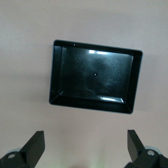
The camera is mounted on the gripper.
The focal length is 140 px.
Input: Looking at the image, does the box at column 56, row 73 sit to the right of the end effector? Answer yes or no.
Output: No.
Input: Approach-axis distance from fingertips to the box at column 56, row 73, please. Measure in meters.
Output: Approx. 0.407 meters.
